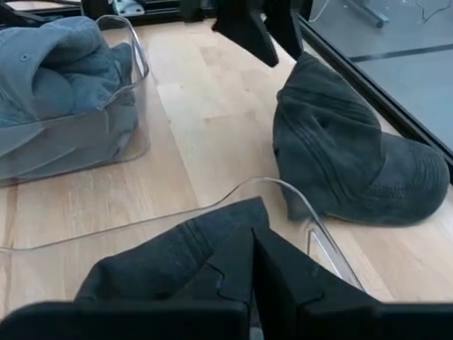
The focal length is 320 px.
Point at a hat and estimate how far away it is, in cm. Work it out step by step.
Location: (369, 175)
Edge pixels: (277, 104), (423, 218)
Size in the image = √((423 − 277)² + (218 − 104)²) = 185 px
True size ≈ 20.0 cm
Distance from the camera = focal length × true size ÷ size in the image = 320 × 20.0 ÷ 185 = 34.6 cm
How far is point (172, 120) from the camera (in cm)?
44.4
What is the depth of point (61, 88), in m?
0.30
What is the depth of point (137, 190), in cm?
36.3
